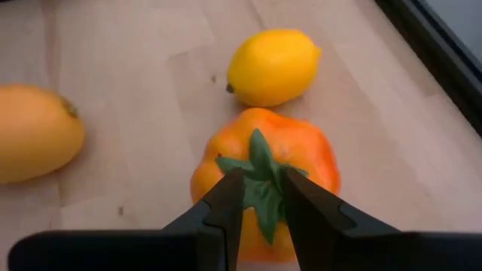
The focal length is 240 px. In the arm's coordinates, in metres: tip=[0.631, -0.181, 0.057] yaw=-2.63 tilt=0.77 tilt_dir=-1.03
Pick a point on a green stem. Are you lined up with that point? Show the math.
Green stem: at (263, 162)
Spot straight below the gripper: (267, 178)
Offset right in the picture ≈ -0.003 m
Offset up in the picture ≈ 0.005 m
Picture right, in the arm's axes = (cos(yaw), sin(yaw)) = (cos(-2.63), sin(-2.63)) = (-0.872, -0.490)
Picture up, in the arm's axes = (-sin(yaw), cos(yaw)) = (0.490, -0.872)
Move = offset right · picture right + offset up · picture up = -0.003 · (-0.872, -0.490) + 0.005 · (0.490, -0.872) = (0.005, -0.003) m
Goal = tip + move = (0.631, -0.181) + (0.005, -0.003) = (0.636, -0.184) m
Length of the move = √(0.005² + (-0.003)²) = 0.006 m
Lined up (within 0.02 m)? 0.006 < 0.02, so yes
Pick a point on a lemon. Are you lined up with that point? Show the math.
Lemon: at (273, 67)
Spot straight below the gripper: (267, 178)
Offset right in the picture ≈ 0.007 m
Offset up in the picture ≈ 0.071 m
Picture right, in the arm's axes = (cos(yaw), sin(yaw)) = (cos(-2.63), sin(-2.63)) = (-0.872, -0.490)
Picture up, in the arm's axes = (-sin(yaw), cos(yaw)) = (0.490, -0.872)
Move = offset right · picture right + offset up · picture up = 0.007 · (-0.872, -0.490) + 0.071 · (0.490, -0.872) = (0.029, -0.065) m
Goal = tip + move = (0.631, -0.181) + (0.029, -0.065) = (0.660, -0.246) m
Length of the move = √(0.029² + (-0.065)²) = 0.071 m
Lined up (within 0.02 m)? 0.071 ≥ 0.02, so no
